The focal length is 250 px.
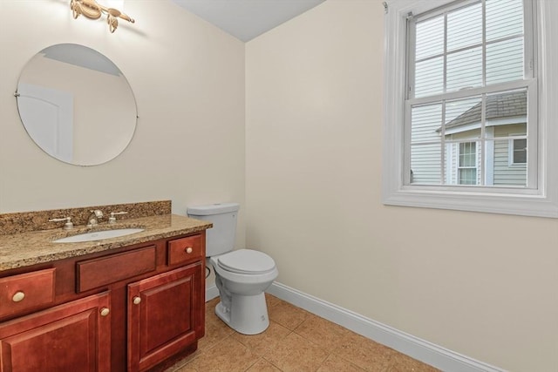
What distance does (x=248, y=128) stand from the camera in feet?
8.15

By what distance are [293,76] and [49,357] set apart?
223 centimetres

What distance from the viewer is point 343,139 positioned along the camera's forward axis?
6.02 ft

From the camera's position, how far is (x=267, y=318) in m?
1.85

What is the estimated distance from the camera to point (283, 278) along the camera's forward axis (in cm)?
224

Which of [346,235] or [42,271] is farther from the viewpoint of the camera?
[346,235]

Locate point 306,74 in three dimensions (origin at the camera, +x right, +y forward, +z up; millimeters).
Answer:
(225, 2018, 915)

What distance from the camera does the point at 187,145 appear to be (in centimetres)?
202

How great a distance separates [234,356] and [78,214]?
1289 millimetres

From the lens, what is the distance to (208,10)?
1984 mm

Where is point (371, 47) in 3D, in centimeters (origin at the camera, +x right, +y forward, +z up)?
(63, 168, 94)

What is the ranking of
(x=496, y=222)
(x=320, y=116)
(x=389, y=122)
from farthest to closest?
(x=320, y=116) → (x=389, y=122) → (x=496, y=222)

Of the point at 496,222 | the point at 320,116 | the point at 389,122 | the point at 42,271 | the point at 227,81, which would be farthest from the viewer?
the point at 227,81

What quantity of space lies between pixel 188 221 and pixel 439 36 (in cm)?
198

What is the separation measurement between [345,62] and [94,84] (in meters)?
1.69

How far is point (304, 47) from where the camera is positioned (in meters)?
2.02

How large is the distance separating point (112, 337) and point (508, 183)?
2172 millimetres

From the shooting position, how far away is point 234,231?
2158 millimetres

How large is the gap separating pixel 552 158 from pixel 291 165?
1543 millimetres

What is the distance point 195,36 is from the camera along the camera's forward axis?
2053 millimetres

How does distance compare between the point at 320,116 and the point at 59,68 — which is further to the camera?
the point at 320,116

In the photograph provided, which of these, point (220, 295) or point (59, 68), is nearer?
point (59, 68)

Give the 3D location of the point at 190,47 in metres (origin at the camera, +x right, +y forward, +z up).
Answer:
(-0.73, 2.03, 1.14)
